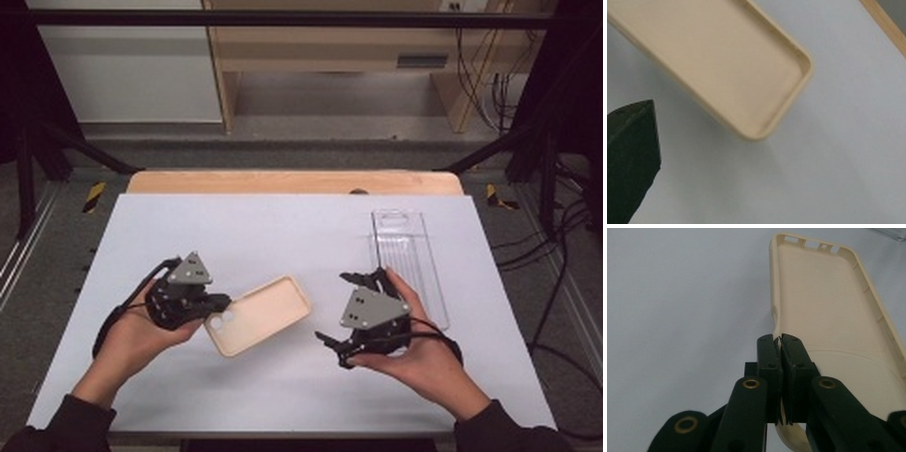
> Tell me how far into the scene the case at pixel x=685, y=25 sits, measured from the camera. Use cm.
19.3 centimetres
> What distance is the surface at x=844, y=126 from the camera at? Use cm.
29.7 centimetres
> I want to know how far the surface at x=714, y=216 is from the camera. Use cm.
20.2 centimetres
